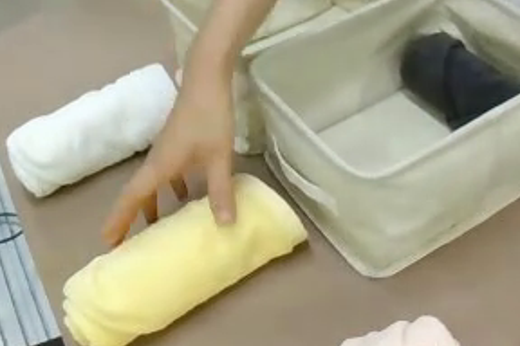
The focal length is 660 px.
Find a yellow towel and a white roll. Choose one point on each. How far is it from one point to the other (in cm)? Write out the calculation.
Yellow towel: pixel (134, 291), depth ≈ 55.7 cm
White roll: pixel (114, 121), depth ≈ 73.6 cm
Difference in the image plane ≈ 17.1 cm
Depth difference = 73.6 − 55.7 = 17.9 cm
Distance = √(difference in the image plane² + depth difference²) = √(17.1² + 17.9²) = 24.8 cm
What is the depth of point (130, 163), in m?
0.775
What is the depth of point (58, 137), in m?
0.723
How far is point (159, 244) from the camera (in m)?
0.578
